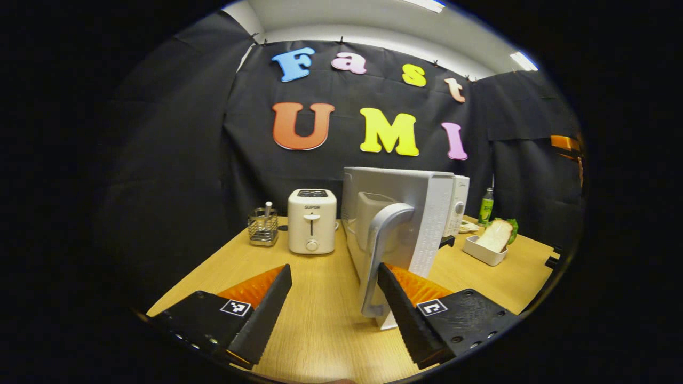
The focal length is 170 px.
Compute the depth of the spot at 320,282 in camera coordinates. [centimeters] 28.8cm
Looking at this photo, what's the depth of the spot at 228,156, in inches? 26.6in
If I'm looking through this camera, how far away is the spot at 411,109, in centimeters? 84.0cm
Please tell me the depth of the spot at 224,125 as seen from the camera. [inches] 24.9in
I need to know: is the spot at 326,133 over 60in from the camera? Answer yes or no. No
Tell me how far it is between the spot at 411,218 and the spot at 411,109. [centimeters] 99.9cm
